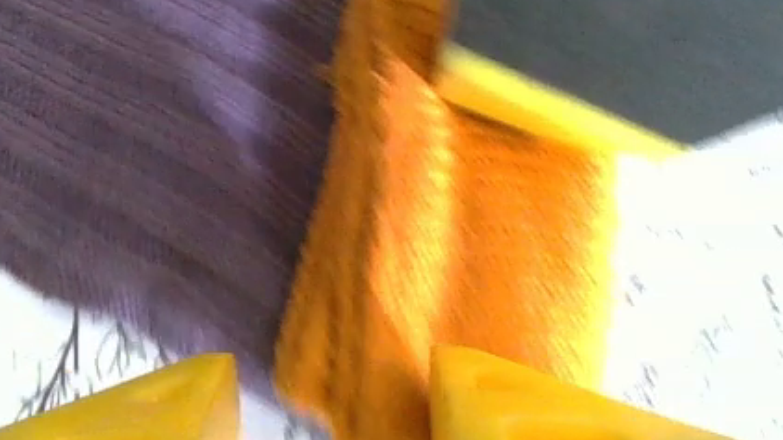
How far are the gripper fingertips from the sock at <464, 231>, in mm? Use a full sentence. -> The sock at <464, 231> is located 28 millimetres from the end effector's fingertips.
